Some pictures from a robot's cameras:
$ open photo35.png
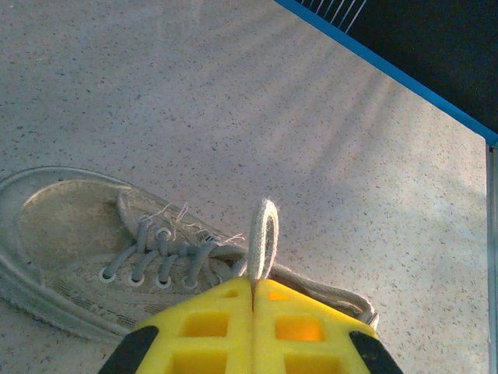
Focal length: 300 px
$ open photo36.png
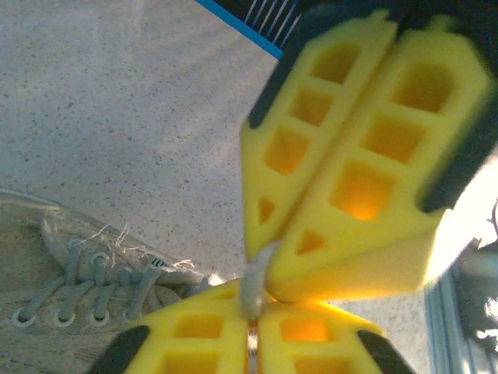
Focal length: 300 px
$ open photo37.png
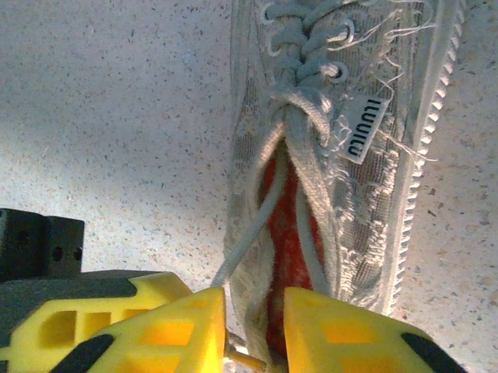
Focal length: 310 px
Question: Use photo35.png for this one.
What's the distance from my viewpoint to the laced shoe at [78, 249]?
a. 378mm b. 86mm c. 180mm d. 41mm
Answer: c. 180mm

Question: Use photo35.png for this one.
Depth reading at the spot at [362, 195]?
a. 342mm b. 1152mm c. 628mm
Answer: a. 342mm

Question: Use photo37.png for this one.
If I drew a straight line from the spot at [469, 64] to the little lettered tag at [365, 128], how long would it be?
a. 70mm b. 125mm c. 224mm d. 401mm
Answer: a. 70mm

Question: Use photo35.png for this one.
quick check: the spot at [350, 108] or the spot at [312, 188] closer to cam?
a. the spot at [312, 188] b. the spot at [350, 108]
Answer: a. the spot at [312, 188]

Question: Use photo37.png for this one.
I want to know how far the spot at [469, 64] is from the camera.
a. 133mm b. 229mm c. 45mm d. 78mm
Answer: a. 133mm

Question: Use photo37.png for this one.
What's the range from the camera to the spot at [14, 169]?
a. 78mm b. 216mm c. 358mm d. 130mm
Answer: c. 358mm

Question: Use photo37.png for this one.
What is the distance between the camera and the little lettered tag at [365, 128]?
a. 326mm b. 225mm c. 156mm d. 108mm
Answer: d. 108mm

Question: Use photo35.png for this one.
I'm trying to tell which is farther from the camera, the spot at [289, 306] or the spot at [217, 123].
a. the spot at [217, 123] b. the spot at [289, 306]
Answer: a. the spot at [217, 123]

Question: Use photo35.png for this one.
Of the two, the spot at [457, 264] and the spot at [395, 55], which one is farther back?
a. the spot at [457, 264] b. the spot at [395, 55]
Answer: b. the spot at [395, 55]

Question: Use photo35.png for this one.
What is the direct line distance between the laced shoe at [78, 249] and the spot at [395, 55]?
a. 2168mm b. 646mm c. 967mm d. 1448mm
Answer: b. 646mm

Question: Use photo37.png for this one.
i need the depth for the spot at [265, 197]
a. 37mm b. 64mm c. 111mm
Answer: c. 111mm

